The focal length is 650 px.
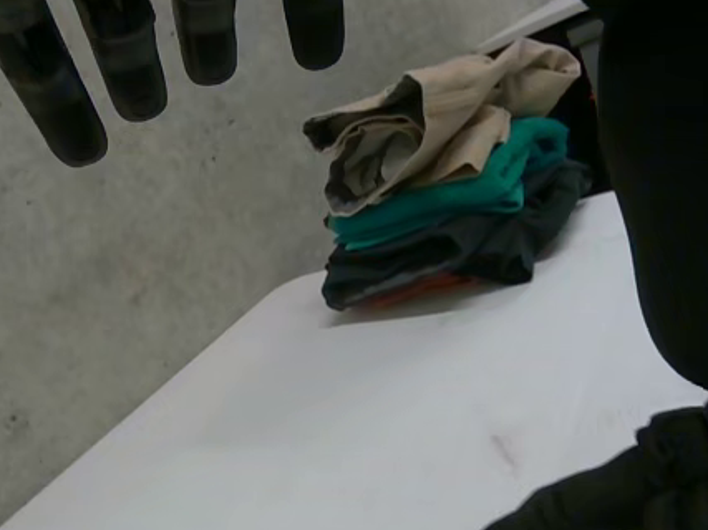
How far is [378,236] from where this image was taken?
0.636 m

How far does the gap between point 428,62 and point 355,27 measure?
267mm

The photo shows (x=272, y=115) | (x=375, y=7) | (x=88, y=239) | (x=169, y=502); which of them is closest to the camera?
(x=169, y=502)

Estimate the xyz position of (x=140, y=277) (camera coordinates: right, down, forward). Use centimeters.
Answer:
(-26.5, 1.6, 79.9)

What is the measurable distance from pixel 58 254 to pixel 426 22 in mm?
1104

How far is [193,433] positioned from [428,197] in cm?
30.8

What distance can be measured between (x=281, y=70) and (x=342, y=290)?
57.1 cm

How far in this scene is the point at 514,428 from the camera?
1.277 ft

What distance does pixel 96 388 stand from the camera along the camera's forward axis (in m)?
0.722

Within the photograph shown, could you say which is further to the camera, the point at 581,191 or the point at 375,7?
the point at 375,7

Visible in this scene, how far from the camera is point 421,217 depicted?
59.9 centimetres

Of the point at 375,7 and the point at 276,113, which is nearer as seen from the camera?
the point at 276,113

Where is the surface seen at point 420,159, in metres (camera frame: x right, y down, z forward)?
(0.055, -0.088, 0.555)

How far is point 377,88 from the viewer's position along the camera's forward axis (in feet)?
4.305

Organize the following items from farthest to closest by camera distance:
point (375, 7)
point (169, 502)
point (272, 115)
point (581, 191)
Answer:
point (375, 7) → point (272, 115) → point (581, 191) → point (169, 502)

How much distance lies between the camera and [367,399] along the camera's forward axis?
0.505 meters

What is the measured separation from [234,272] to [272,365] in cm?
28.1

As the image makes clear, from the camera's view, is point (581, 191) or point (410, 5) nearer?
point (581, 191)

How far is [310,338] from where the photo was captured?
692mm

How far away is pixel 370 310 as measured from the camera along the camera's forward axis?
2.259 feet

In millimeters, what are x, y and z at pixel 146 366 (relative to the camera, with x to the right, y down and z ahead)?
(-253, 125, 779)

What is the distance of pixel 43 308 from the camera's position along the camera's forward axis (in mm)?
694

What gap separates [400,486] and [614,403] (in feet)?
0.436
